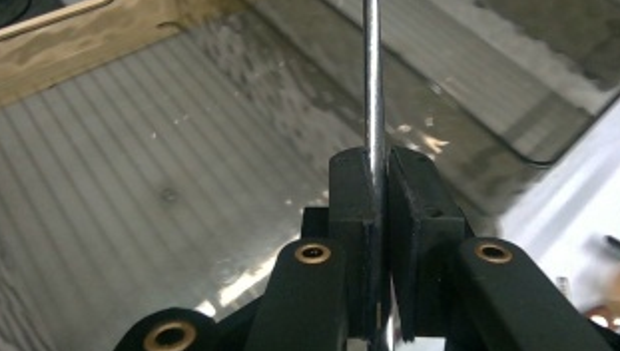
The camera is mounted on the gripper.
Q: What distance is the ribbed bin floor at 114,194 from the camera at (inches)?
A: 9.3 inches
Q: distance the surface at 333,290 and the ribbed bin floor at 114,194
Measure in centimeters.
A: 20.3 centimeters
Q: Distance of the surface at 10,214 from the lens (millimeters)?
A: 227 millimeters
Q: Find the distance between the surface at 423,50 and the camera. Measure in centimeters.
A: 31.8 centimeters
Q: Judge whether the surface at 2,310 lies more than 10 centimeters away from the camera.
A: yes
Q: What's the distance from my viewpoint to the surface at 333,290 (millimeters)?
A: 64 millimeters
